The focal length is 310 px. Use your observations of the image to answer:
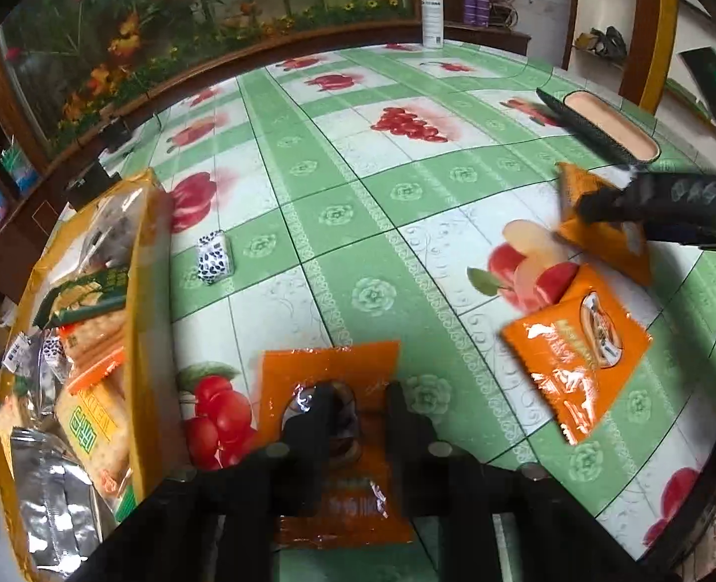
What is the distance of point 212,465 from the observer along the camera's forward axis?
0.114 metres

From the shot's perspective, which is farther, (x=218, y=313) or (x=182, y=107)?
(x=182, y=107)

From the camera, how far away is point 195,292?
172 mm

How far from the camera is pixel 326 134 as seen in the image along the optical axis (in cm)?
26.2

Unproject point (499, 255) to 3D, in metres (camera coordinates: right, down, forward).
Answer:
(0.082, -0.022, 0.165)

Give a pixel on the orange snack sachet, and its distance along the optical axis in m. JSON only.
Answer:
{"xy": [331, 374], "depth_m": 0.122}

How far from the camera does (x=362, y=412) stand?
11.4 cm

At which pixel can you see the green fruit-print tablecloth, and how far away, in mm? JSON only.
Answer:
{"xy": [361, 224], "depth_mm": 187}

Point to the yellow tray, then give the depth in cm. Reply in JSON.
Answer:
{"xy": [144, 324], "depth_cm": 11.9}

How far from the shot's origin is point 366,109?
0.949 feet

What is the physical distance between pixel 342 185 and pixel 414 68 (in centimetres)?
34.3

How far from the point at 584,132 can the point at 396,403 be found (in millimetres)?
345

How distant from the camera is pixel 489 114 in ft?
0.903

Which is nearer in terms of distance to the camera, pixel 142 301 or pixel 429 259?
pixel 142 301

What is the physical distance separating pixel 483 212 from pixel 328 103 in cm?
24.2

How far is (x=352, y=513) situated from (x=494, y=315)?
11.3 cm

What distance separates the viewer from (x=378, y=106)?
29.4cm

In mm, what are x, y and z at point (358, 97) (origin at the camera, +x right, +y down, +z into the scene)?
(0, -232, 315)

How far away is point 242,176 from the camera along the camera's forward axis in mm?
237

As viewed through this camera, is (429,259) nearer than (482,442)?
No
